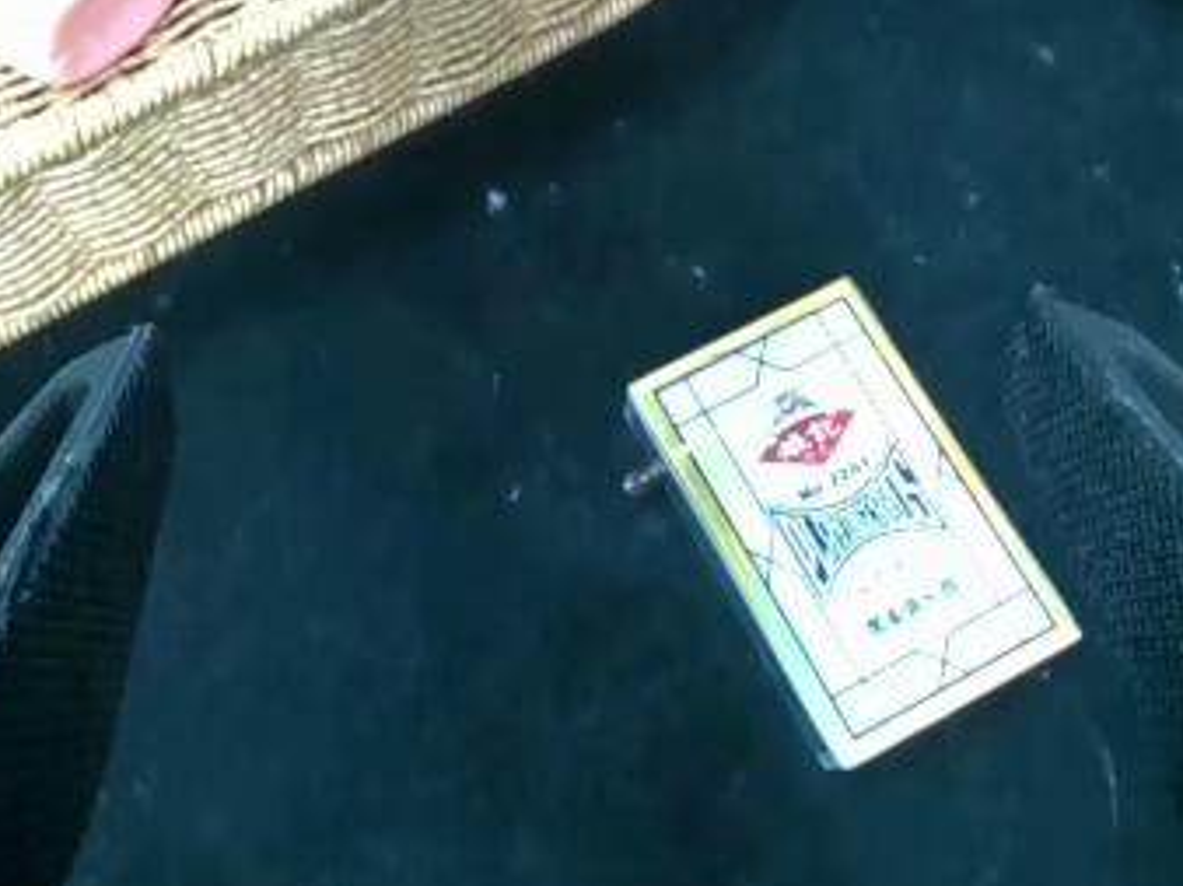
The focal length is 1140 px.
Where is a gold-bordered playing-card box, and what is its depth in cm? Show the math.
Location: (897, 600)
Edge pixels: (746, 326), (957, 709)
Size in the image = sqrt((957 - 746)^2 + (709 - 326)^2) = 437 px
Real size: about 9.6 cm
Depth = focal length * real size / size in the image = 1140 * 9.6 / 437 = 25.0 cm
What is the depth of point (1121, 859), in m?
0.247
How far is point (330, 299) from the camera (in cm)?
29.4
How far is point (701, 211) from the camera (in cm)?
29.9
